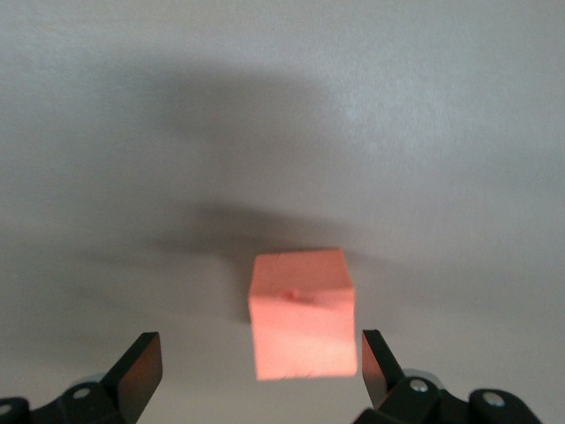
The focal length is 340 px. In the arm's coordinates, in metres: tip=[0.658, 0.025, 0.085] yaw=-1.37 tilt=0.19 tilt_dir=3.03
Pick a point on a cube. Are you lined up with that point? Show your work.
Cube: at (303, 325)
Where the gripper would land: (269, 296)
Gap right in the image ≈ 0.020 m
Gap up in the image ≈ -0.016 m
Image right, in the arm's axes = (cos(yaw), sin(yaw)) = (cos(-1.37), sin(-1.37)) = (0.199, -0.980)
Image up, in the arm's axes = (-sin(yaw), cos(yaw)) = (0.980, 0.199)
Move = gap right * image right + gap up * image up = 0.020 * (0.199, -0.980) + (-0.016) * (0.980, 0.199) = (-0.012, -0.023) m
Target = tip + move = (0.658, 0.025) + (-0.012, -0.023) = (0.646, 0.002) m
Distance to move = sqrt((-0.012)^2 + (-0.023)^2) = 0.026 m
Lined up (within 0.02 m)? 0.026 >= 0.02, so no
